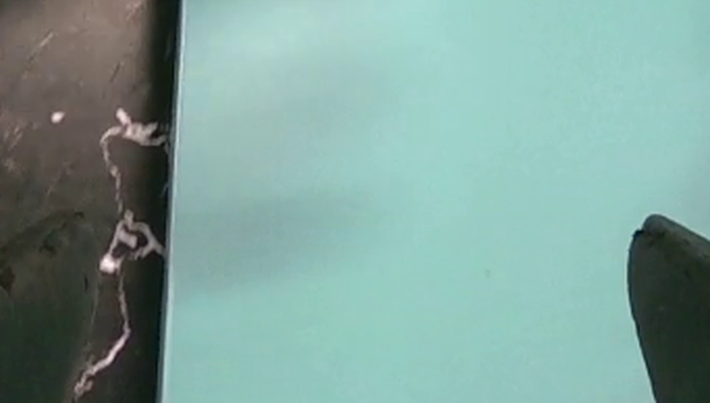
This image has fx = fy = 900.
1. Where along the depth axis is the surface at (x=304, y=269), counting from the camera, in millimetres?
Somewhere near 256 mm.
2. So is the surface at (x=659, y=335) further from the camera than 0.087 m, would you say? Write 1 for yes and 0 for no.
1
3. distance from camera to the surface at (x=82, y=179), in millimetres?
I'd estimate 218 mm.
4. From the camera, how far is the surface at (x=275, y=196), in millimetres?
Looks like 239 mm.
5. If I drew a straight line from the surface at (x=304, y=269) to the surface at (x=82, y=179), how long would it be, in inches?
About 2.7 in, straight-line.
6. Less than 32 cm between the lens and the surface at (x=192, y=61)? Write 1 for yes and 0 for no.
1
